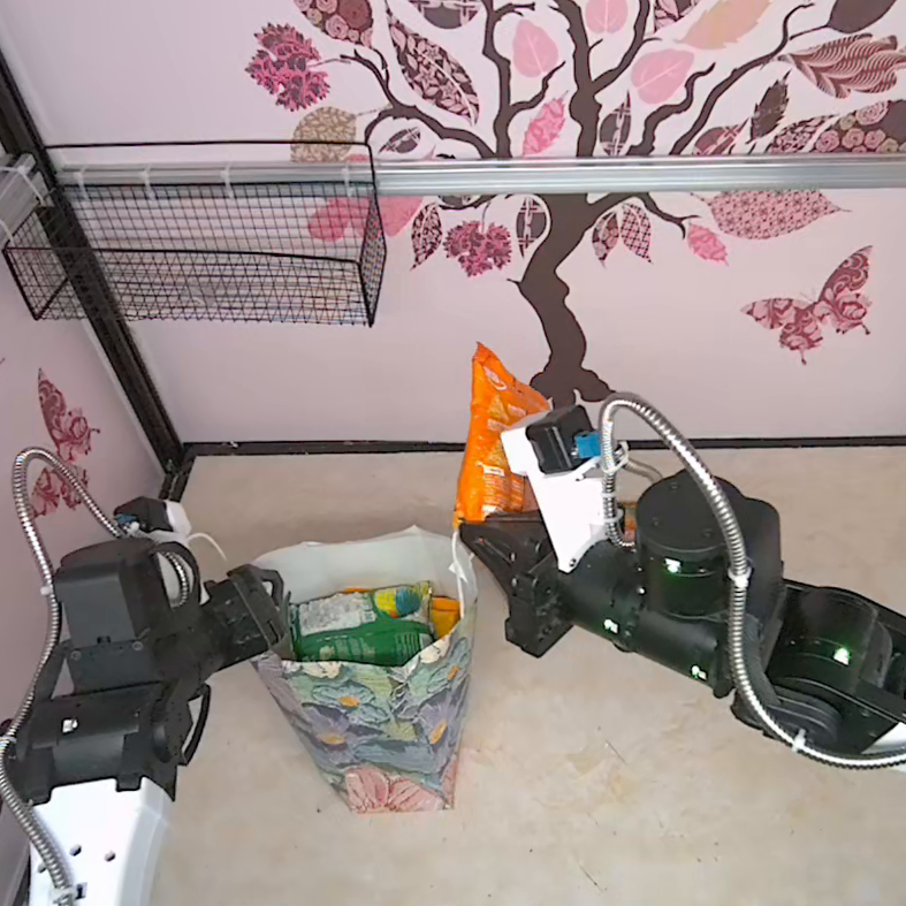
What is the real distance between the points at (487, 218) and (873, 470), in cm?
65.5
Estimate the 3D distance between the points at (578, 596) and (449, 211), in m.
0.662
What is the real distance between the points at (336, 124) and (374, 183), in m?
0.072
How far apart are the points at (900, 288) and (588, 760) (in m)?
0.741
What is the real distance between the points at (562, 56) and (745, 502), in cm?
65.4
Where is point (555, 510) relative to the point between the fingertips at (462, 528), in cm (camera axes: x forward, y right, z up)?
-9.2, 6.2, 1.1
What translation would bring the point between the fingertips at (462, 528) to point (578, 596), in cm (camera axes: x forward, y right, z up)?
-7.9, 7.7, -4.0
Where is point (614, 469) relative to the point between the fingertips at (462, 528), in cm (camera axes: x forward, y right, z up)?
-11.2, 9.5, 3.4
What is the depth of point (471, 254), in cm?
104.7
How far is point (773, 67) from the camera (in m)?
0.875
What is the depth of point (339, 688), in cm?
73.2
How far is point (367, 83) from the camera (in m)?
0.877
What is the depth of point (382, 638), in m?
0.806
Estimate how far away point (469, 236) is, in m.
1.026
